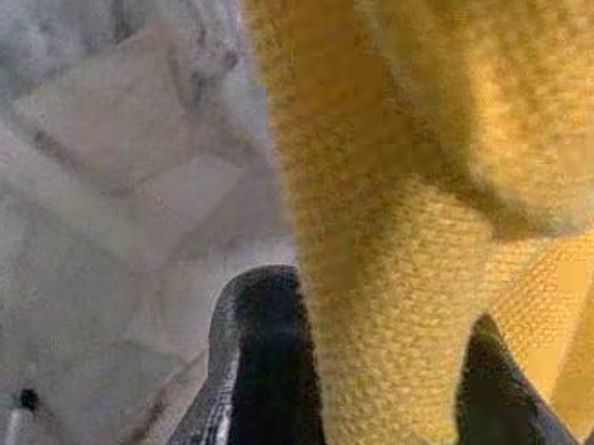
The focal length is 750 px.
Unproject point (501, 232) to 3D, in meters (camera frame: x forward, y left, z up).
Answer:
(0.056, -0.015, -0.001)

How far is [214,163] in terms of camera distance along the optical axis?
901mm

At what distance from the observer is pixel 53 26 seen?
103.7cm

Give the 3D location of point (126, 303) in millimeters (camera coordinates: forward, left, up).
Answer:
(888, 206, -99)

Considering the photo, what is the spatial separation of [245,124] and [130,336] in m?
0.29

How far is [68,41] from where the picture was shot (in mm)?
1021

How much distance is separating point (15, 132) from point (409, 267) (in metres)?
1.04

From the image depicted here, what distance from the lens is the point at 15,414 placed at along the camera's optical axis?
0.89 m

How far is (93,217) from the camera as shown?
93.2 centimetres

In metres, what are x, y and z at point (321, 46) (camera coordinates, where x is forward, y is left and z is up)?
(0.057, -0.002, 0.013)

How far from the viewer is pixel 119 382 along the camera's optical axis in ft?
2.84

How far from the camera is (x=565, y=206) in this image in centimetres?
5.5

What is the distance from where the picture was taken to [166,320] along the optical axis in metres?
0.87

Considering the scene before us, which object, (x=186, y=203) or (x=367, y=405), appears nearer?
(x=367, y=405)

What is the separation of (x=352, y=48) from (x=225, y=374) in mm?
29

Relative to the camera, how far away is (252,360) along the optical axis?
6.3 centimetres

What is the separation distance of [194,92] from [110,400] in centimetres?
39.1

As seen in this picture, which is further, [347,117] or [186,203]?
[186,203]
